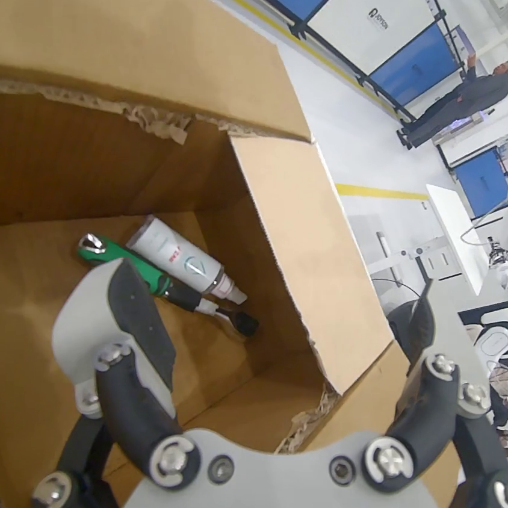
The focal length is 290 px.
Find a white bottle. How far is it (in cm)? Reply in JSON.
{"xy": [155, 241], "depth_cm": 27.5}
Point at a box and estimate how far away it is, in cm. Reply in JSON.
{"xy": [67, 94], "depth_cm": 14.4}
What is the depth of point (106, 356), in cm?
7.5
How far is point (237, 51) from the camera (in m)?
0.250
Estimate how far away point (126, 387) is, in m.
0.070
